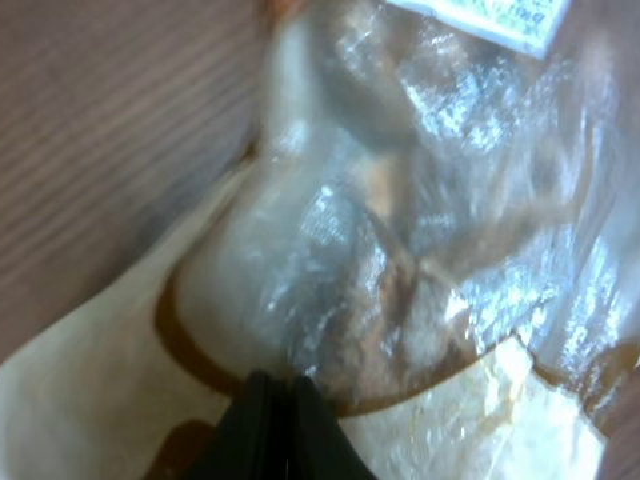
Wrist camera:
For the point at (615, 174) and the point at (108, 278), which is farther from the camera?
The point at (615, 174) is further.

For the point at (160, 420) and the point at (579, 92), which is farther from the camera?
The point at (579, 92) is further.

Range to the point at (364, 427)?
I'd say 11.5 centimetres.

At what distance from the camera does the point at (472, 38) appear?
It's 12.3 centimetres away.

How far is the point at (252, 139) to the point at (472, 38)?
I get 6.7 centimetres.

